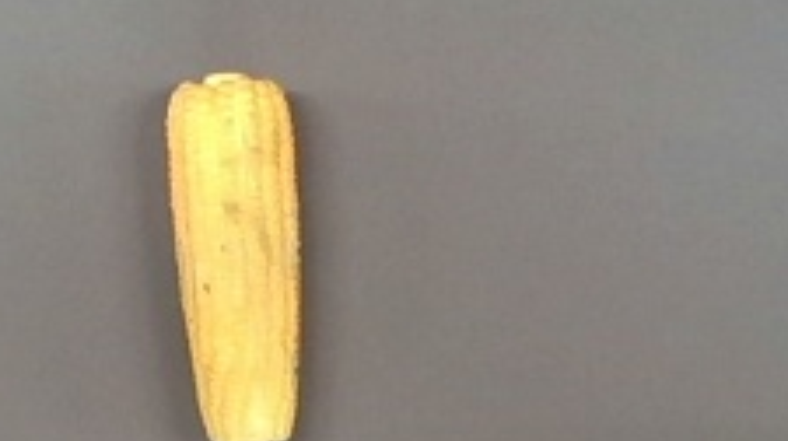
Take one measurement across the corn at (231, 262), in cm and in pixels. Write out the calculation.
Actual size ≈ 4.8 cm
Edge pixels: (181, 265), (300, 258)
Size in pixels = √((300 - 181)² + (265 - 258)²) = 119 px
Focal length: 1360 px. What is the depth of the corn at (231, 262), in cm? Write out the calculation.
Depth = focal length · actual size / size in pixels = 1360 · 4.8 / 119 = 54.9 cm
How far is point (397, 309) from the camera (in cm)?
59.4
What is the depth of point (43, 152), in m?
0.581
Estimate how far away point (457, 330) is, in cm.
59.6
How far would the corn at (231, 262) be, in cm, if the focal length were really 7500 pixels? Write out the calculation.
Depth = focal length · actual size / size in pixels = 7500 · 4.8 / 119 = 302.5 cm
